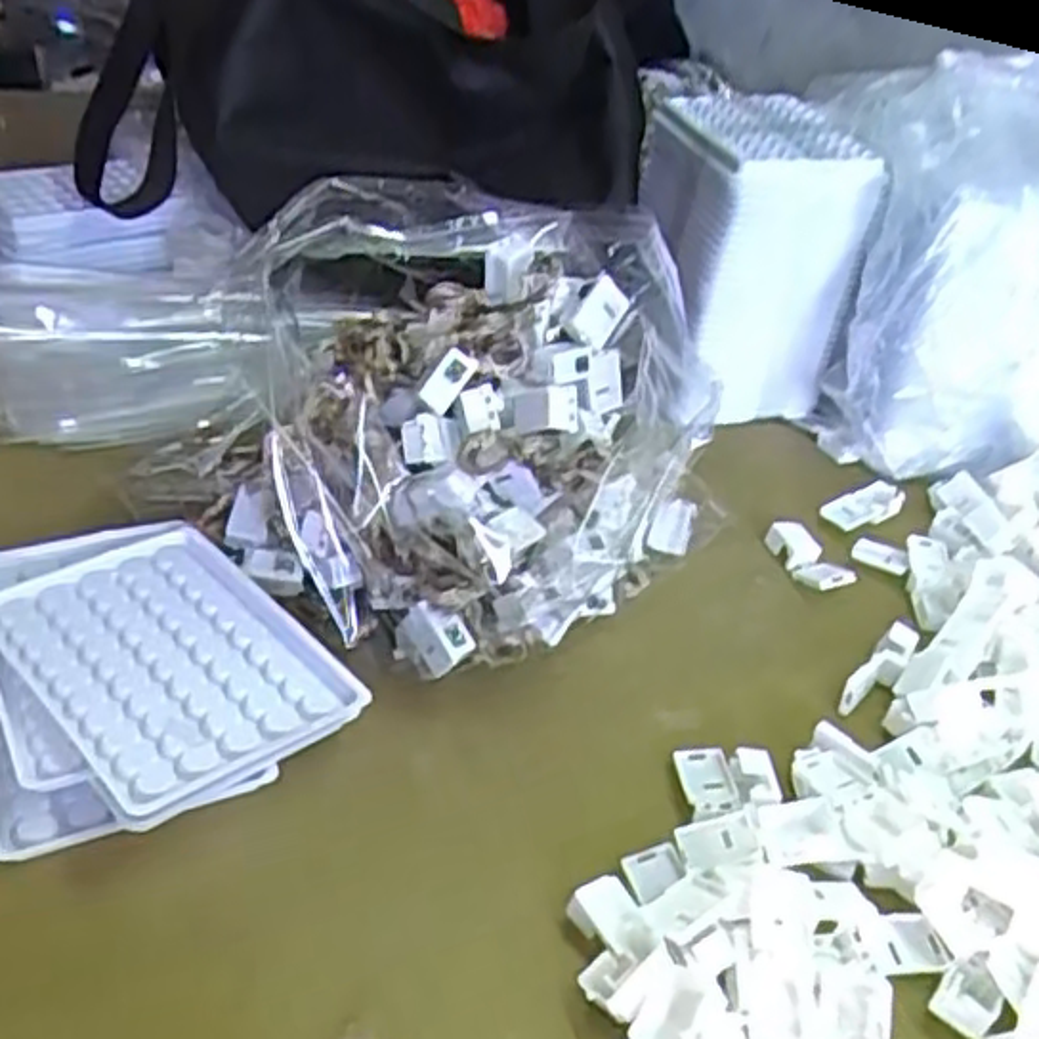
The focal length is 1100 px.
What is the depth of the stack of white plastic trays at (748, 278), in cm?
65.8
